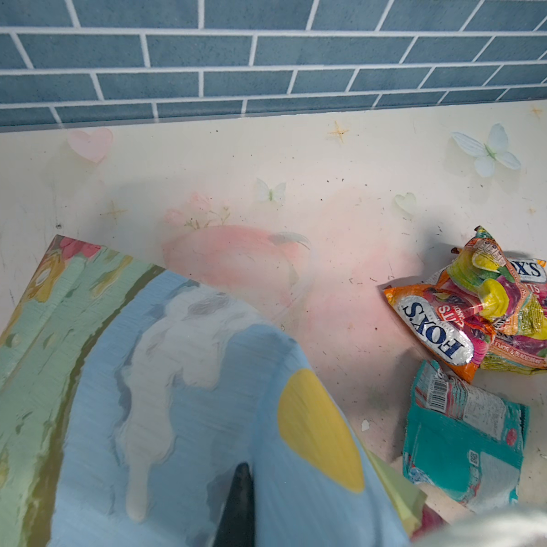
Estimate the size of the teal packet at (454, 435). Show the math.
Physical span ≈ 13.7 cm
Edges: (408, 414), (520, 467)
Span in the image = sqrt((520 - 408)^2 + (467 - 414)^2) = 124 px
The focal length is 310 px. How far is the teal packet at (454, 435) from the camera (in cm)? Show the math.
Depth = focal length * physical span / span in the image = 310 * 13.7 / 124 = 34.2 cm
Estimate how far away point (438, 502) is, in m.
0.337
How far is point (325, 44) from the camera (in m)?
0.383
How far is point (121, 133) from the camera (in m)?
0.392
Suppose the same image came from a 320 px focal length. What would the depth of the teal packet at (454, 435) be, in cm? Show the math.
Depth = focal length * physical span / span in the image = 320 * 13.7 / 124 = 35.4 cm
